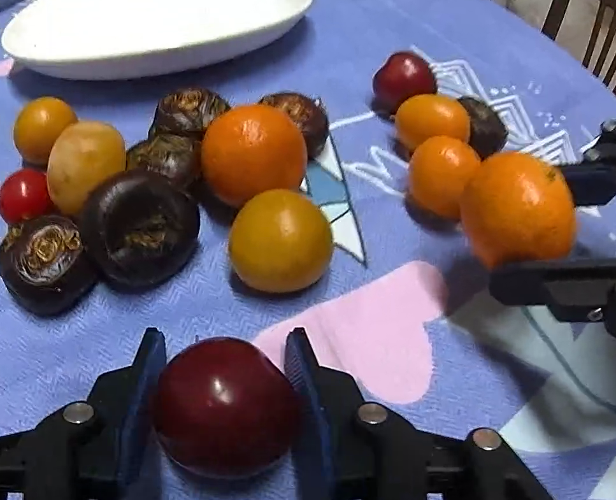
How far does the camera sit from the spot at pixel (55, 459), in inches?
2.1 inches.
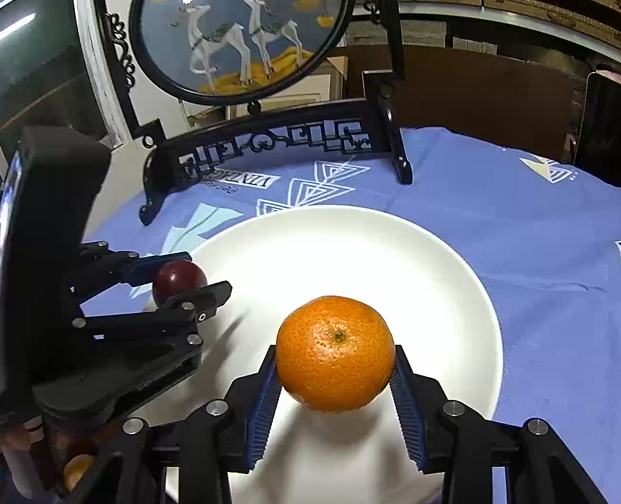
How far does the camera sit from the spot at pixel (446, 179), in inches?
13.4 inches.
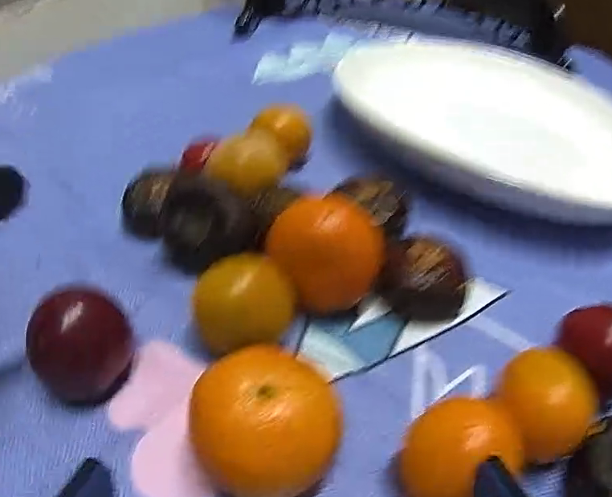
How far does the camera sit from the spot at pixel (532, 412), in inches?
5.4 inches.
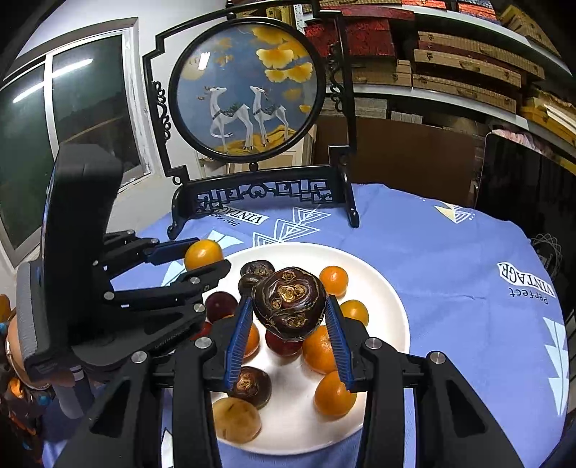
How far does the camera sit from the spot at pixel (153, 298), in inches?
4.3 inches.
